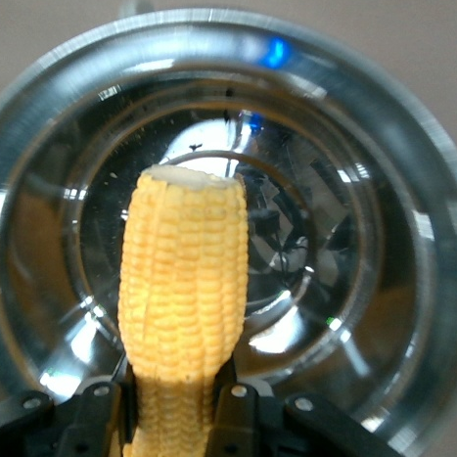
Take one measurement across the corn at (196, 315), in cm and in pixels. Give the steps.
True size ≈ 4.2 cm
Edges: (118, 310), (243, 318)
Size in pixels = √((243 − 118)² + (318 − 310)²) = 125 px
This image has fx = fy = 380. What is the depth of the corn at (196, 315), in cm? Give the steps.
Depth = focal length × true size ÷ size in pixels = 380 × 4.2 ÷ 125 = 12.8 cm
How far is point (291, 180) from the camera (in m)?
0.228
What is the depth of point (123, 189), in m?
0.224
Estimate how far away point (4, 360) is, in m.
0.184
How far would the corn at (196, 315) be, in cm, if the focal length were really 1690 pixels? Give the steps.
Depth = focal length × true size ÷ size in pixels = 1690 × 4.2 ÷ 125 = 56.8 cm
